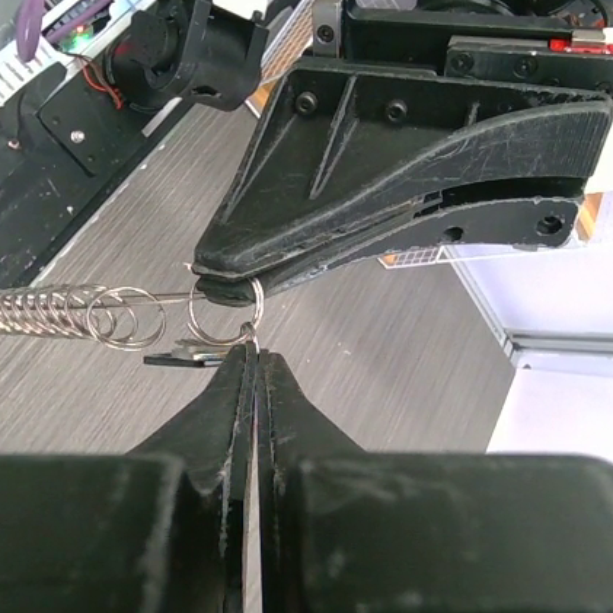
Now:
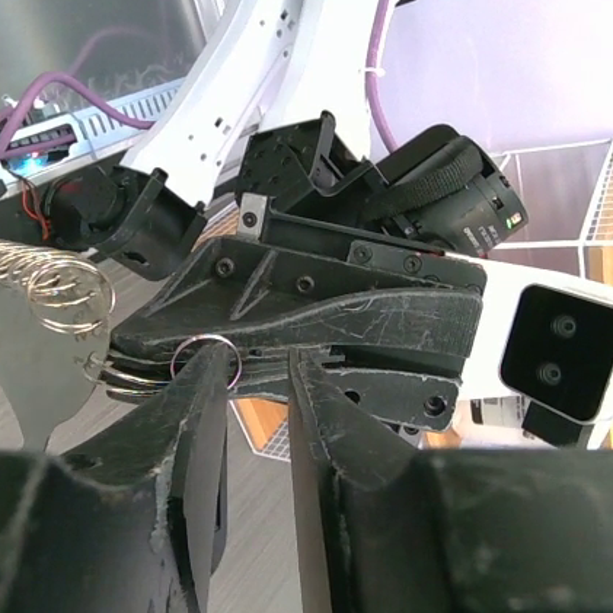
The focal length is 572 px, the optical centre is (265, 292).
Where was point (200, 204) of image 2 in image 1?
[256, 14]
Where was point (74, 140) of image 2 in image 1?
[111, 0]
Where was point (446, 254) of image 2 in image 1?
moved
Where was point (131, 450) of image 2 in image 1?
on the gripper
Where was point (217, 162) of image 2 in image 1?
out of view
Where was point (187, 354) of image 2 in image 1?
moved
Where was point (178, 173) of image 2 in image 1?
out of view
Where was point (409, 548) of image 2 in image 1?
on the gripper
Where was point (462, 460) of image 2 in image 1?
on the gripper
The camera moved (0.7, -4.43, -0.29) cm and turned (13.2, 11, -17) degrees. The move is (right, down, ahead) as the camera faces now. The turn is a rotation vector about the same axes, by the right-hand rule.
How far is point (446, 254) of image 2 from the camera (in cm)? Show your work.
In image 1: it moved, so can't triangulate
Depth ≈ 21.2 cm
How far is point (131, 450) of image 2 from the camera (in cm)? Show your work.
In image 1: it moves with the camera, so can't triangulate
Depth ≈ 8.0 cm
